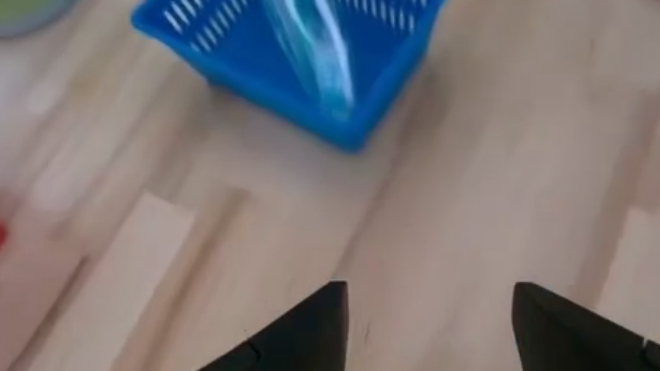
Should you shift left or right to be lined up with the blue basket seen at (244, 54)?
Left.

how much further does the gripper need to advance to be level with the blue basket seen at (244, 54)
9.4 in.

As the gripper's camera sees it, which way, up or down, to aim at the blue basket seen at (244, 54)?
Up.

